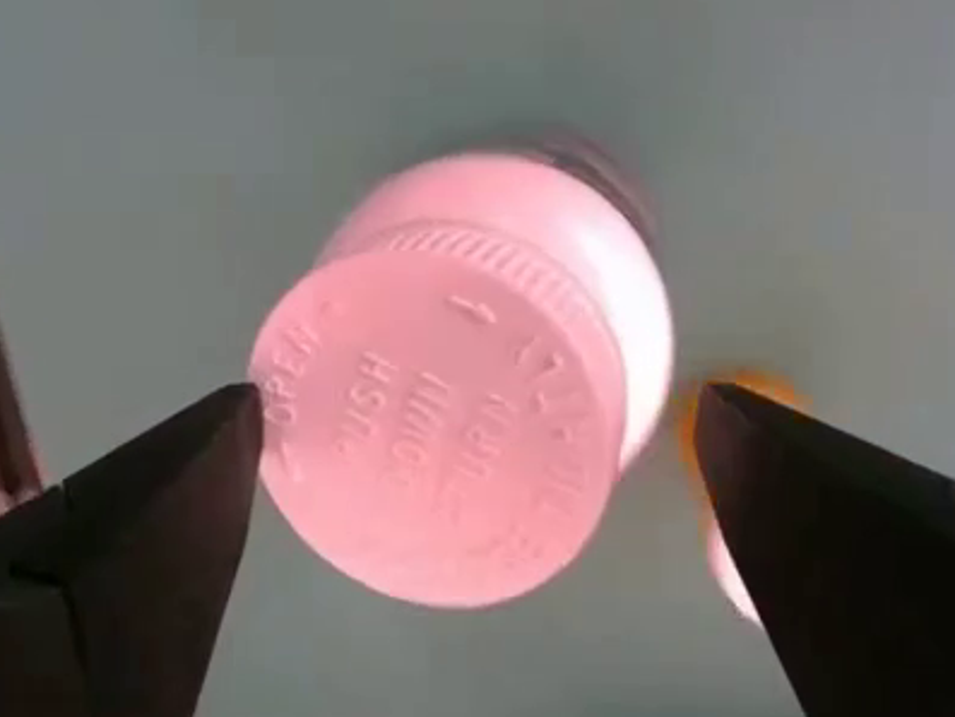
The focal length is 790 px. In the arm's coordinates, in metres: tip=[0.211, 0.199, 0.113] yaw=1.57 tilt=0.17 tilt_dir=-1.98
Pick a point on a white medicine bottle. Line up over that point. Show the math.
White medicine bottle: at (465, 431)
Going straight down, the gripper lands at: (499, 431)
Gap right in the picture ≈ -0.004 m
Gap up in the picture ≈ 0.005 m
Picture right, in the arm's axes = (cos(yaw), sin(yaw)) = (cos(1.57), sin(1.57)) = (0.001, 1.000)
Picture up, in the arm's axes = (-sin(yaw), cos(yaw)) = (-1.000, 0.001)
Move = gap right × picture right + gap up × picture up = -0.004 × (0.001, 1.000) + 0.005 × (-1.000, 0.001) = (-0.005, -0.004) m
Goal = tip + move = (0.211, 0.199) + (-0.005, -0.004) = (0.206, 0.195) m
Distance to move = √((-0.005)² + (-0.004)²) = 0.006 m
Lined up before the move (within 0.02 m)? 0.006 < 0.02, so yes
